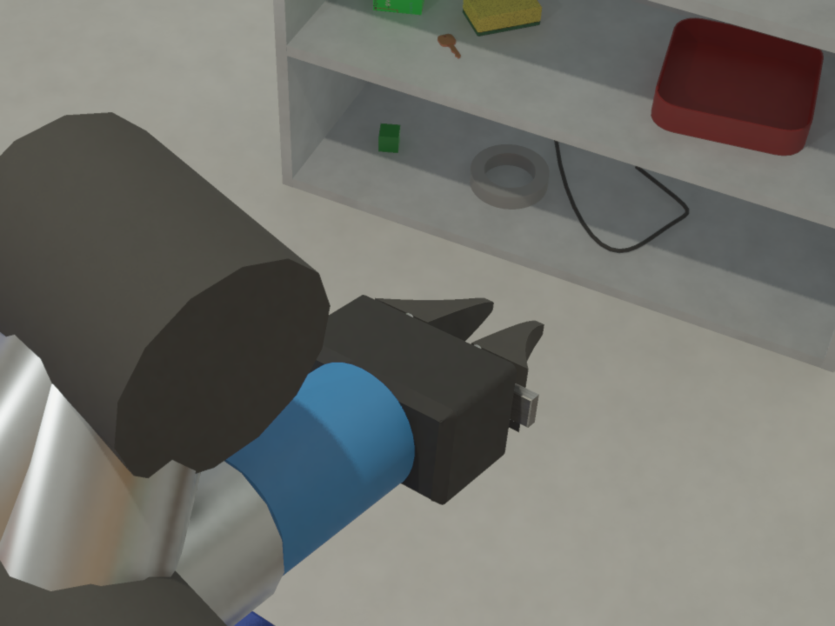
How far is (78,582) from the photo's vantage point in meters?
0.394

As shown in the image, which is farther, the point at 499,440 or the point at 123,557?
the point at 499,440

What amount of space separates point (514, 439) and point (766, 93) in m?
0.562

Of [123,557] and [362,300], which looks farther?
[362,300]

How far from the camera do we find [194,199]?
15.48 inches

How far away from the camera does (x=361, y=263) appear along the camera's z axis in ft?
6.320

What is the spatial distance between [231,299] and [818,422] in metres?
1.506

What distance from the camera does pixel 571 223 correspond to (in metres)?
1.970

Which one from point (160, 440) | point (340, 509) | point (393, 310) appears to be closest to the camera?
point (160, 440)

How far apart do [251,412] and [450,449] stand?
0.116 metres

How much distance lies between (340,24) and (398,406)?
1432 mm

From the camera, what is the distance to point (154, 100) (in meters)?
2.150

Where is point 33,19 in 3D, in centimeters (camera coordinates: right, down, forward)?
(-63.7, -48.7, 228.0)

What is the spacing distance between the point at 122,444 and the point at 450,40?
1.533 meters

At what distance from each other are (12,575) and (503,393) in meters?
0.207

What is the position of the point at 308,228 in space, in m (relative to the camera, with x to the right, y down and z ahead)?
(-0.156, -0.122, 1.970)

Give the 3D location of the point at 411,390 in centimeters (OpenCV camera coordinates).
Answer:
(-0.2, 2.9, 51.3)

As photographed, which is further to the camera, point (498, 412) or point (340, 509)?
point (498, 412)

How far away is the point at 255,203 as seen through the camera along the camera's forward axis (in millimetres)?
2002

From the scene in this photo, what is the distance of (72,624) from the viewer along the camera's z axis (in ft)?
1.265

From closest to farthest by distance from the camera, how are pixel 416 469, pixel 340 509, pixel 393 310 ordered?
pixel 340 509
pixel 416 469
pixel 393 310

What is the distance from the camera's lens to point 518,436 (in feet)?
5.681

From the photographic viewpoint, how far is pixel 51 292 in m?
0.380
